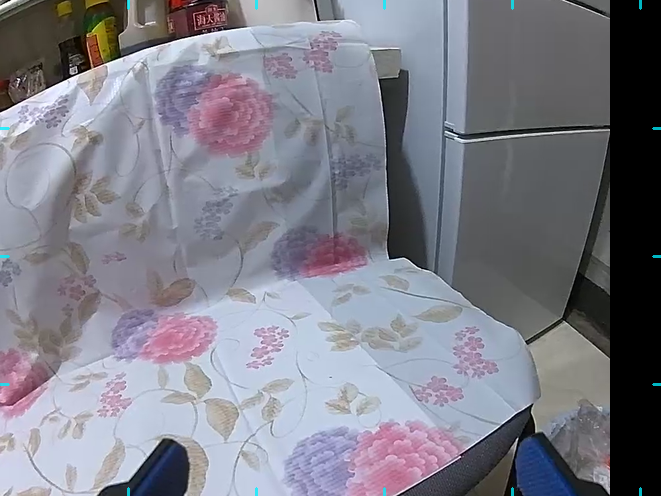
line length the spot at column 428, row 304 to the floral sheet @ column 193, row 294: 31.2 cm.
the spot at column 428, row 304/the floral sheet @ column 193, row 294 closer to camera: The spot at column 428, row 304.
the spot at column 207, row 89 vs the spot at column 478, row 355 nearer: The spot at column 478, row 355.
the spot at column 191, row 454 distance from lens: 32.7 cm.
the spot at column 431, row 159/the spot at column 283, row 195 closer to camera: The spot at column 283, row 195.
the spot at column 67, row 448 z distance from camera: 34.4 cm.
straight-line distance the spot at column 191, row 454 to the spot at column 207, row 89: 41.8 cm.
